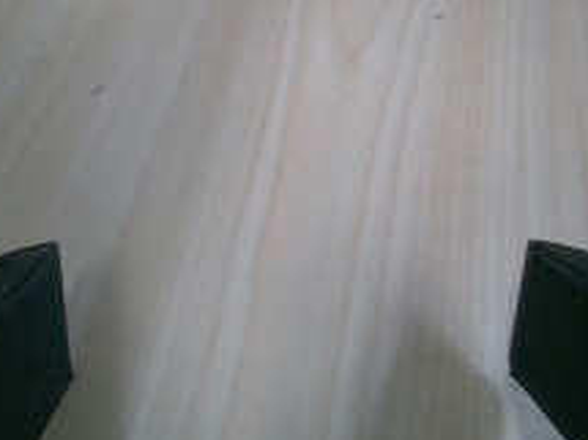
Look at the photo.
Distance of pixel [356, 165] from the lens?
0.131 metres.
Pixel [304, 408] vs pixel [135, 1], which is nearer the lens?
Pixel [304, 408].
Q: distance between pixel [356, 165] and pixel [198, 370]?
0.056 metres.
Tell me how far into the scene pixel [274, 42] sits, measured from the camera.
0.145 metres.
Depth check: which is nearer the camera, pixel [12, 381] or pixel [474, 416]?
Pixel [12, 381].
